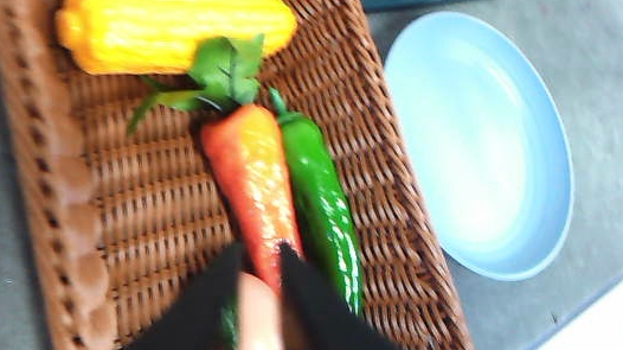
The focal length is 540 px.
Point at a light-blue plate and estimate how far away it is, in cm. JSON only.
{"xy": [481, 123], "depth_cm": 44.3}
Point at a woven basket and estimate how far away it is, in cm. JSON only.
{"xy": [128, 218], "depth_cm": 26.8}
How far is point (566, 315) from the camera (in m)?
0.430
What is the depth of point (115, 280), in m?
0.258
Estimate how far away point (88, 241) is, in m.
0.233
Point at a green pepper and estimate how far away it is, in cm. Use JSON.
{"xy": [328, 234], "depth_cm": 29.3}
